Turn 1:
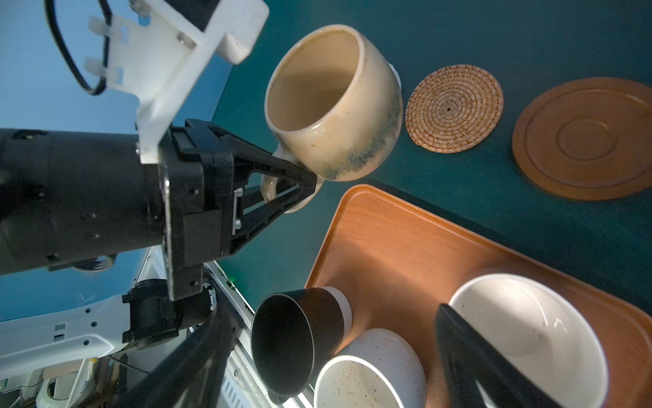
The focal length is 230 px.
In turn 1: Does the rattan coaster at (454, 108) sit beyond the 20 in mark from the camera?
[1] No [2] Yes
[1] No
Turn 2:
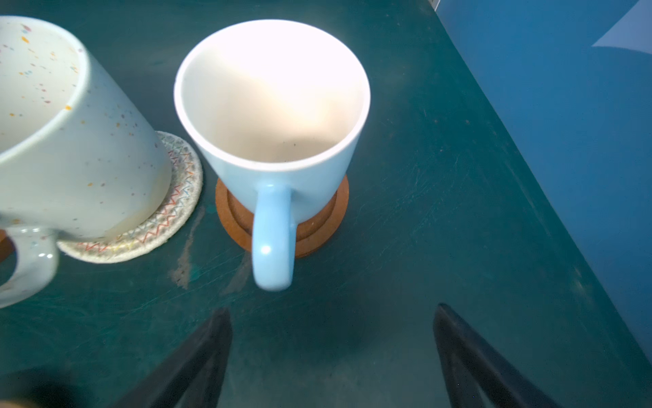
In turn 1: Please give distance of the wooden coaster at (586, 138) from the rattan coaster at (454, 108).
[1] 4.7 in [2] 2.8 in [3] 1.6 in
[1] 4.7 in
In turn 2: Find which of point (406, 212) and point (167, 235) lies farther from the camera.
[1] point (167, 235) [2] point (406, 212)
[2] point (406, 212)
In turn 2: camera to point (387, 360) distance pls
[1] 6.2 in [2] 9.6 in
[1] 6.2 in
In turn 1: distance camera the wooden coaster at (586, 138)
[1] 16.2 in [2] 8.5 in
[2] 8.5 in
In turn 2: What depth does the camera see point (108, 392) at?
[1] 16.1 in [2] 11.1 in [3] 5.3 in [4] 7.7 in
[3] 5.3 in
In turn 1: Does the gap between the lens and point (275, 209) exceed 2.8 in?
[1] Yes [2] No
[1] Yes
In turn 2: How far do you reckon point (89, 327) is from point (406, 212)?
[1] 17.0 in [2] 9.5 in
[2] 9.5 in
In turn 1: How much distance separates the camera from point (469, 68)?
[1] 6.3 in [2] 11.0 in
[2] 11.0 in
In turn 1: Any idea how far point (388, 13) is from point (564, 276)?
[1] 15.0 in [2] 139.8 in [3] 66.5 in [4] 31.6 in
[1] 15.0 in
